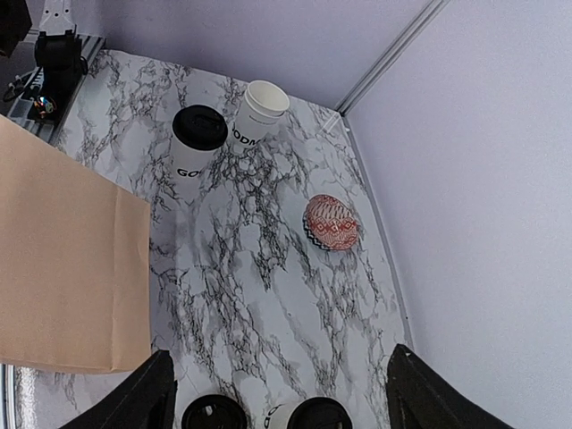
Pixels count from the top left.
Measured sideways from the fingers, the position of the black lid @ x=199, y=125 is 118 mm to the left.
The axial distance from the jaws to the black lid @ x=199, y=125 is 395 mm.
The axial distance from the jaws to the paper bag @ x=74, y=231 is 160 mm.
With respect to the fingers, the paper bag is located on the left.
In the gripper frame, the vertical correction needed to align with the black lid @ x=199, y=125 is 11 mm up.
